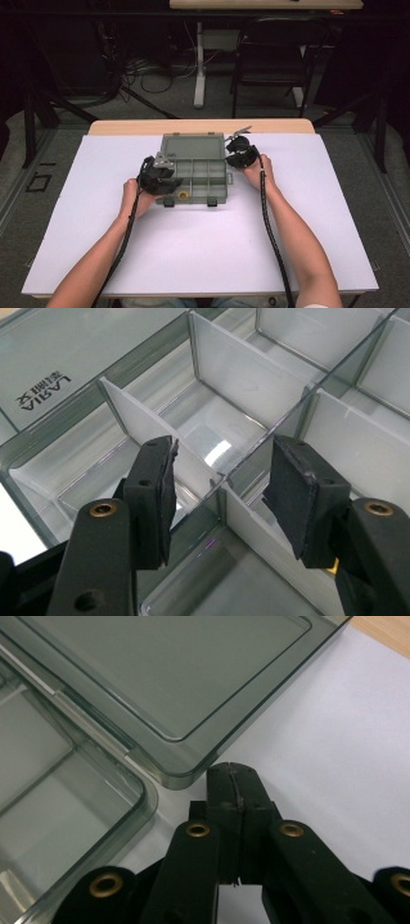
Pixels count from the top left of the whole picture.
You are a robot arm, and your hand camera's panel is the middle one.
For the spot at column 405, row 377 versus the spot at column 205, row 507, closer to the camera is the spot at column 205, row 507.
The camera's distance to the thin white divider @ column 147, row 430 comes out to 4.5 inches.
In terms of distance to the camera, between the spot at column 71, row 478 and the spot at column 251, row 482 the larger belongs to the spot at column 71, row 478.
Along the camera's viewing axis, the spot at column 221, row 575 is 4.6 inches out.
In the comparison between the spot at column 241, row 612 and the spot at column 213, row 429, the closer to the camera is the spot at column 241, row 612.
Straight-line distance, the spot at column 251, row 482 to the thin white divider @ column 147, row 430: 1.8 inches.
